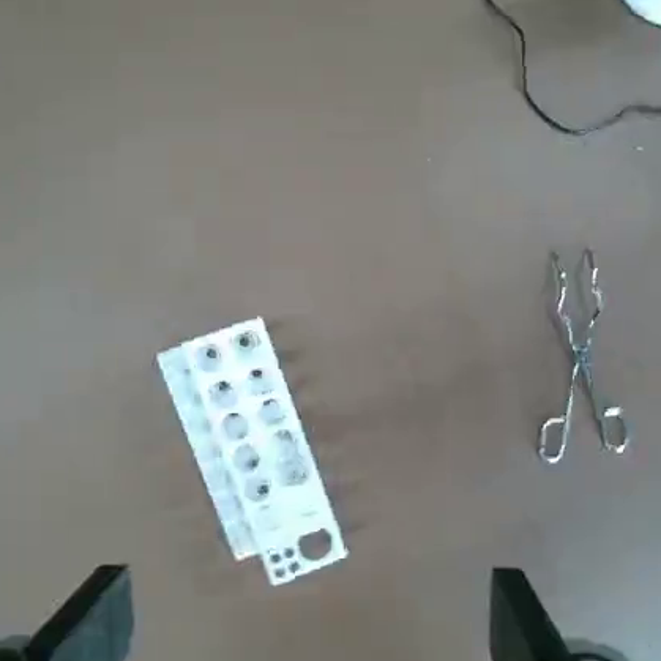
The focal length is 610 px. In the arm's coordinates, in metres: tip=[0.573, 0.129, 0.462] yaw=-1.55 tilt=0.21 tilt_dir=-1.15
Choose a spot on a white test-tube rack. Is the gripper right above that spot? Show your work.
White test-tube rack: pixel (251, 461)
Going straight down, the gripper lands at: (261, 418)
Offset right in the image ~ -0.008 m
Offset up in the image ~ -0.036 m
Image right, in the arm's axes = (cos(yaw), sin(yaw)) = (cos(-1.55), sin(-1.55)) = (0.021, -1.000)
Image up, in the arm's axes = (-sin(yaw), cos(yaw)) = (1.000, 0.021)
Move = offset right * image right + offset up * image up = -0.008 * (0.021, -1.000) + (-0.036) * (1.000, 0.021) = (-0.036, 0.007) m
Target = tip + move = (0.573, 0.129) + (-0.036, 0.007) = (0.537, 0.136) m
Distance to move = sqrt((-0.036)**2 + 0.007**2) = 0.037 m
Lined up (within 0.02 m)? 0.037 >= 0.02, so no
